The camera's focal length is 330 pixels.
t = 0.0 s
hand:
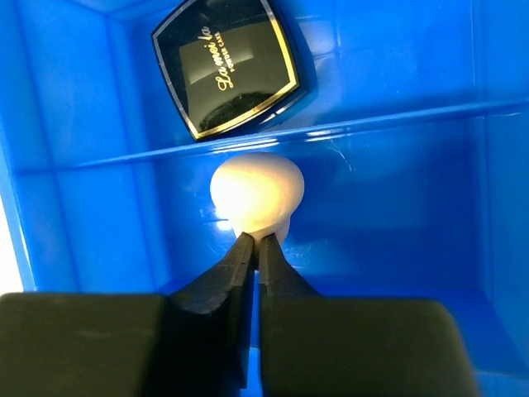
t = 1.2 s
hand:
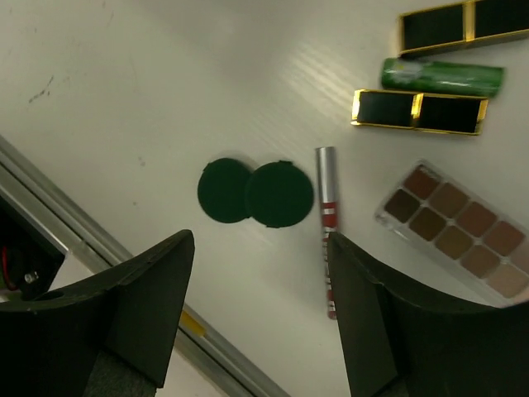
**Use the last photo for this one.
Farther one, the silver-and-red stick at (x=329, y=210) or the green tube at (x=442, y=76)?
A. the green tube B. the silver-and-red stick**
B. the silver-and-red stick

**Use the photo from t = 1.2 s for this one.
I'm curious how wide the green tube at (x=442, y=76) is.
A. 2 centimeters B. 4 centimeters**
A. 2 centimeters

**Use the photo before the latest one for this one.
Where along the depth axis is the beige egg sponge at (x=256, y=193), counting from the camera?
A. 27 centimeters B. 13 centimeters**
B. 13 centimeters

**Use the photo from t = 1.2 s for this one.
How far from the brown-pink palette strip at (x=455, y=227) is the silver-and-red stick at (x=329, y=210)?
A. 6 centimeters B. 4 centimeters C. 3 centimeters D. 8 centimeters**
D. 8 centimeters

